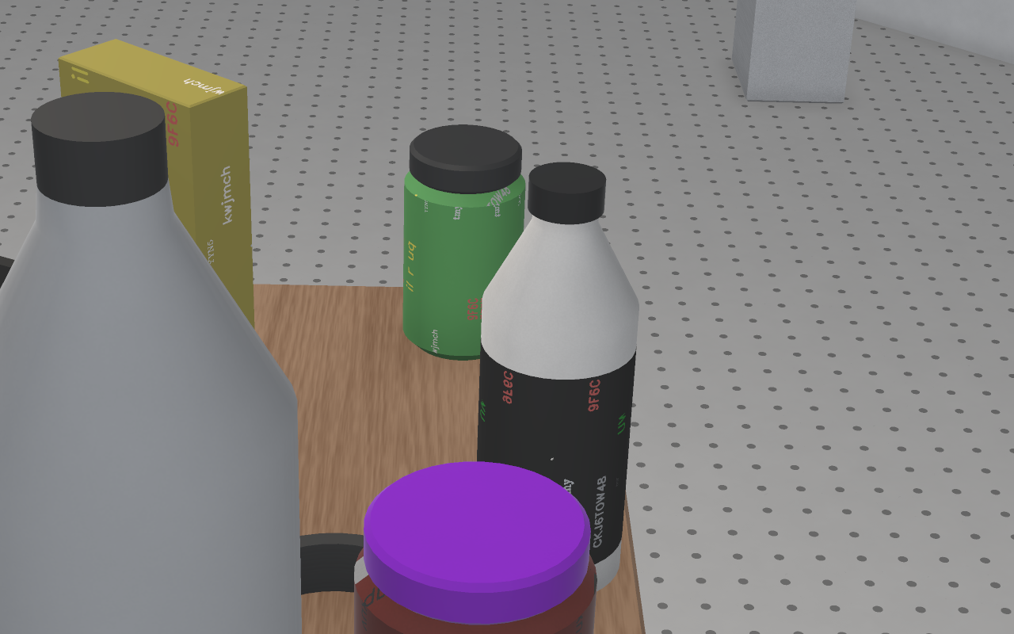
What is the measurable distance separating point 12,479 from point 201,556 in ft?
0.15

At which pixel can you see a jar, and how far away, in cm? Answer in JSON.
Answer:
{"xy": [457, 232], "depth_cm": 93.2}

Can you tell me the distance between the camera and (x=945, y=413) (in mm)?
2499

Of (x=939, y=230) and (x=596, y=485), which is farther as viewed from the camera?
(x=939, y=230)

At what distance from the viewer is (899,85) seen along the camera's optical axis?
139.62 inches

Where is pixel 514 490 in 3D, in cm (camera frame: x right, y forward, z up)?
(0.2, 59.5, -5.4)

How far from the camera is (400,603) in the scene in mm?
563

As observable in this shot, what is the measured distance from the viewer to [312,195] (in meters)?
3.03

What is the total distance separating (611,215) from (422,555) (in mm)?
2456

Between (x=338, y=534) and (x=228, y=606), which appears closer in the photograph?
(x=228, y=606)

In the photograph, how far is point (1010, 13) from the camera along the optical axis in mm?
3635

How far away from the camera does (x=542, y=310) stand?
738 mm

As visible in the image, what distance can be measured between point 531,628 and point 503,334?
8.03 inches

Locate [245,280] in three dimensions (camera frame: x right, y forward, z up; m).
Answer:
(-0.121, 0.885, 0.017)

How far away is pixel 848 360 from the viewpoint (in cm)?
261.5

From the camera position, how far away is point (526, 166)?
3158 millimetres

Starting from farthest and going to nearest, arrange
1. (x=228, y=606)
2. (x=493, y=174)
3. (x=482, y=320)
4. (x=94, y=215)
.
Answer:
(x=493, y=174)
(x=482, y=320)
(x=228, y=606)
(x=94, y=215)

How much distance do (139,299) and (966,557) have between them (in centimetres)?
190.0
